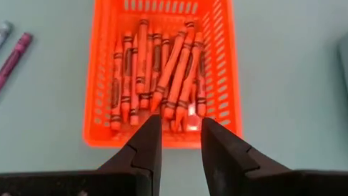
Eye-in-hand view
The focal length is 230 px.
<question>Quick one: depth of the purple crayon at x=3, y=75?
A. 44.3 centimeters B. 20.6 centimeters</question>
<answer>B</answer>
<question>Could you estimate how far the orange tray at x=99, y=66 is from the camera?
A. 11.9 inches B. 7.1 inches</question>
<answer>B</answer>
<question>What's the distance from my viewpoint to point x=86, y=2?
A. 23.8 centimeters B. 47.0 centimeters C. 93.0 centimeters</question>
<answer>A</answer>
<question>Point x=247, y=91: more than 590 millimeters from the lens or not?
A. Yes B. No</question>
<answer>B</answer>
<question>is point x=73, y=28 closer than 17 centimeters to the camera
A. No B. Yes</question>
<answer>A</answer>
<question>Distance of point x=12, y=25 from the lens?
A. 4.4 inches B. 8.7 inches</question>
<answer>B</answer>
